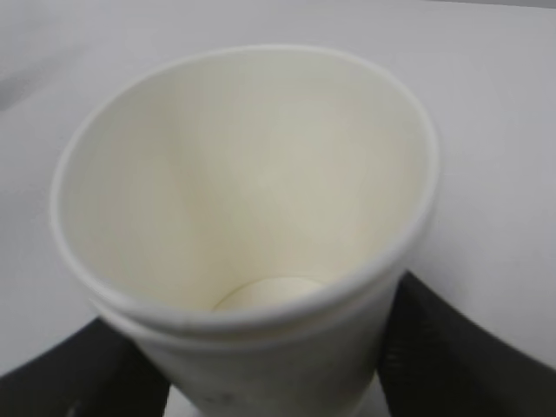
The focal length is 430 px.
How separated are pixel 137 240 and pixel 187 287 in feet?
0.109

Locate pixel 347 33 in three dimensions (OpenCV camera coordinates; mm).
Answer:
(51, -121, 325)

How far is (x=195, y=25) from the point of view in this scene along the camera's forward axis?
379 millimetres

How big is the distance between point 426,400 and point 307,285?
0.230 ft

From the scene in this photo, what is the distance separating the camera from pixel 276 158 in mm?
122

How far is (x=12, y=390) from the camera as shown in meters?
0.065

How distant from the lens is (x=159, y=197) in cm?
11.2

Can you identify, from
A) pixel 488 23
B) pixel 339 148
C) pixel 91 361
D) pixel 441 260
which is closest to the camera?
pixel 91 361

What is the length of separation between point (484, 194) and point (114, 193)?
0.499 feet

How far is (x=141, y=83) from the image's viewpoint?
0.099 m

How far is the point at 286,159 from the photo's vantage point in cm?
12.1

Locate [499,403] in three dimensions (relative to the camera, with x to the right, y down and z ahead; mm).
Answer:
(32, 30, 62)

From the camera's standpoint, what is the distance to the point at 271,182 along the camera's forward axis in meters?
0.128

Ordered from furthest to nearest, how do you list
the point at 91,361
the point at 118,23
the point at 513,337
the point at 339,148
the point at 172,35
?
the point at 118,23, the point at 172,35, the point at 513,337, the point at 339,148, the point at 91,361

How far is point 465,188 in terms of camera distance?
0.188 m

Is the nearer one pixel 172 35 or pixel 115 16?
pixel 172 35

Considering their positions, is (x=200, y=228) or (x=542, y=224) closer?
(x=200, y=228)

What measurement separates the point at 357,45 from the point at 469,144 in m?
0.134

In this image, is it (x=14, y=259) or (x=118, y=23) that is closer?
(x=14, y=259)

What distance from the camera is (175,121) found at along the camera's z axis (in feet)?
0.356

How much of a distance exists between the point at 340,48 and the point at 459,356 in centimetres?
27.0

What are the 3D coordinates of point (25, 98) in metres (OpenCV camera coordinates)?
(-0.186, -0.069, 0.315)

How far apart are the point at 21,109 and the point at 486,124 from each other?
30.0 centimetres
